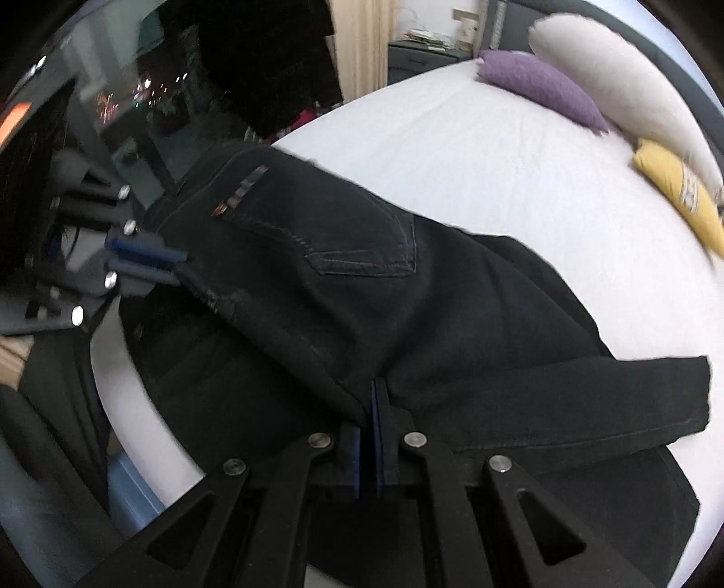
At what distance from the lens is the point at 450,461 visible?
7.2 centimetres

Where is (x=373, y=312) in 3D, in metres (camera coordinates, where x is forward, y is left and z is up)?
(0.149, -0.007, -0.001)

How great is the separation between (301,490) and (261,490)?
0.55 inches

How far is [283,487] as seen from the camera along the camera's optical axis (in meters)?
0.06

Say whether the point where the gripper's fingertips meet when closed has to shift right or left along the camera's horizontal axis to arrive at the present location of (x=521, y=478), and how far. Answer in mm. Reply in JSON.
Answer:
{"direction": "right", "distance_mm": 46}

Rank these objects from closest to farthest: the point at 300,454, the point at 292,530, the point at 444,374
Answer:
the point at 292,530 → the point at 300,454 → the point at 444,374

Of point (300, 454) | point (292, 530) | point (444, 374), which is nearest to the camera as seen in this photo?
point (292, 530)

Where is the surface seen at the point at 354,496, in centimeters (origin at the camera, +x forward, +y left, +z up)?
(6.8, 0.2, -5.4)

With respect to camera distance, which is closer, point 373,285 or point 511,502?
point 511,502

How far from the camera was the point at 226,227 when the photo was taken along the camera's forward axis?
180 mm

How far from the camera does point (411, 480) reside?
0.07 meters

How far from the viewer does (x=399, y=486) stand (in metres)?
0.07

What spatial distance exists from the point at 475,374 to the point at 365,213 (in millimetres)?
125

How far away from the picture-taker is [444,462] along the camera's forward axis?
0.233ft

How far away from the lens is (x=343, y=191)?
190 mm

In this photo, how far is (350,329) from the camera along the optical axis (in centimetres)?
14.3

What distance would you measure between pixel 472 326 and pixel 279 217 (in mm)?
143

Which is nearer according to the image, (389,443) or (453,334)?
(389,443)

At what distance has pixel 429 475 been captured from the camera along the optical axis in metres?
0.07

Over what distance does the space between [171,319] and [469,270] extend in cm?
20.4

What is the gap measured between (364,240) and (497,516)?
16.1 centimetres

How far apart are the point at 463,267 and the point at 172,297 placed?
7.94 inches

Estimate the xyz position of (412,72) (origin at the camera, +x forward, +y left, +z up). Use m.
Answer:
(1.246, -0.324, 1.484)

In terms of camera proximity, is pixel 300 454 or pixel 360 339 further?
pixel 360 339

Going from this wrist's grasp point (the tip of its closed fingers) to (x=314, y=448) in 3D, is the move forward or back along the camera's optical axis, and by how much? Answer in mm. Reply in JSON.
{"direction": "back", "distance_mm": 48}

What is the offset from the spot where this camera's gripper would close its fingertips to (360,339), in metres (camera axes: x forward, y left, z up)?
(0.011, 0.001, 0.022)

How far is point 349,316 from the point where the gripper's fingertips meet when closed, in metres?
0.04
